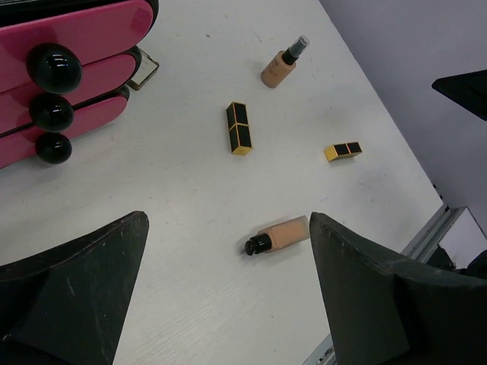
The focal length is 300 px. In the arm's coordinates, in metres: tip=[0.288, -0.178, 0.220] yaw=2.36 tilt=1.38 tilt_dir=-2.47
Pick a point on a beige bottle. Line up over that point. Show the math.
Beige bottle: pixel (279, 236)
Where the gripper would land: (134, 277)
Error right in the image ≈ 0.164 m
Error up in the image ≈ 0.059 m
Image right, in the arm's axes = (cos(yaw), sin(yaw)) = (cos(2.36), sin(2.36)) = (-0.710, 0.704)
Image up, in the arm's axes = (-sin(yaw), cos(yaw)) = (-0.704, -0.710)
Move = error right × image right + error up × image up = 0.164 × (-0.710, 0.704) + 0.059 × (-0.704, -0.710) = (-0.158, 0.074) m
Goal = tip + move = (0.288, -0.178) + (-0.158, 0.074) = (0.130, -0.104) m
Distance to move = √((-0.158)² + 0.074²) = 0.174 m
Lined up to begin with (within 0.02 m)? 0.174 ≥ 0.02, so no
